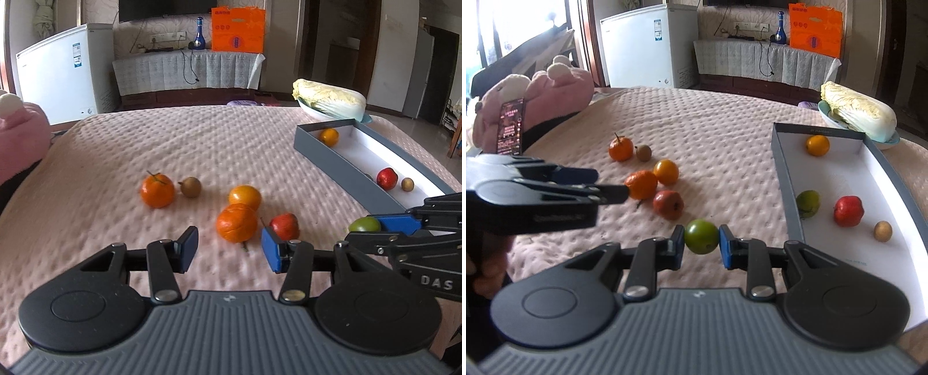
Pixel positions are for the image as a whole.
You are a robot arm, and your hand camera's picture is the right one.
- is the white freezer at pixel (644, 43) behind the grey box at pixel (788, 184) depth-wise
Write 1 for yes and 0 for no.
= 1
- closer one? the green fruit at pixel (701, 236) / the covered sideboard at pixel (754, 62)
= green fruit
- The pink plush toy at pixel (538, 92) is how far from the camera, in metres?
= 0.386
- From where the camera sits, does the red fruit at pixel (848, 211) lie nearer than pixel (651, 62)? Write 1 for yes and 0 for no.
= 1
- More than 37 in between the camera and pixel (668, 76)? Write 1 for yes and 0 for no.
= 1
